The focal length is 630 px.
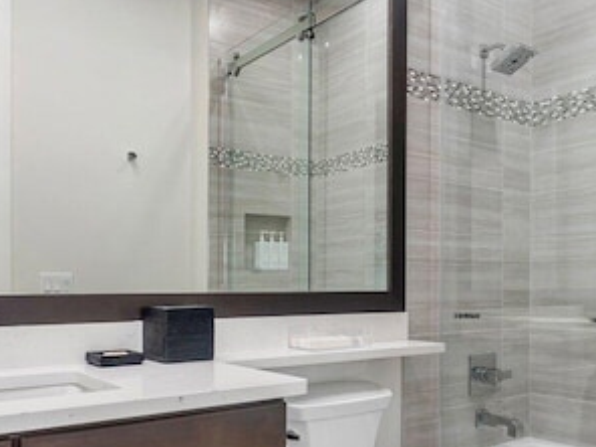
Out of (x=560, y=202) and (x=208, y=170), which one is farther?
(x=560, y=202)

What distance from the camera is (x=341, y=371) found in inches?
78.7

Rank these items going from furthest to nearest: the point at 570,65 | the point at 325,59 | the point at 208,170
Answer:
the point at 570,65
the point at 325,59
the point at 208,170

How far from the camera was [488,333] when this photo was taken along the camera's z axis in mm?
2394

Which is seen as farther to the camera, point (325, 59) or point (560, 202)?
point (560, 202)

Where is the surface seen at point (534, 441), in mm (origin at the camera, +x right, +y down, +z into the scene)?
(941, 869, 2411)

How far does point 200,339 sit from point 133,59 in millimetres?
743

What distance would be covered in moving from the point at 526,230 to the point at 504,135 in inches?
15.9

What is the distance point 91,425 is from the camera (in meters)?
1.01

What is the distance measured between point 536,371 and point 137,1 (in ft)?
6.55

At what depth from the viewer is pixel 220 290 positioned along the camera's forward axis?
5.70 ft

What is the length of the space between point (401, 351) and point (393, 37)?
108 cm

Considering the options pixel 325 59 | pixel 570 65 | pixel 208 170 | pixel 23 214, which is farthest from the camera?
pixel 570 65

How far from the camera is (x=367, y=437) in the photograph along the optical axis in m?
1.78

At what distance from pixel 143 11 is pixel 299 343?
3.31ft

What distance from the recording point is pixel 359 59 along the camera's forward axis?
7.10 feet

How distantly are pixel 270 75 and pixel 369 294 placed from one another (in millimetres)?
771

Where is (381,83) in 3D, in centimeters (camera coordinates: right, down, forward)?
(29, -48, 218)

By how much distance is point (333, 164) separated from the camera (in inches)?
82.1

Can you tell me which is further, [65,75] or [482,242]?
[482,242]

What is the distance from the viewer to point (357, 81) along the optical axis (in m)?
2.15

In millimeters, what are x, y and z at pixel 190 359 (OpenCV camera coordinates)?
(-261, 333, 1510)

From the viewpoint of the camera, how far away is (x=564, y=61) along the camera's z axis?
2.58 meters
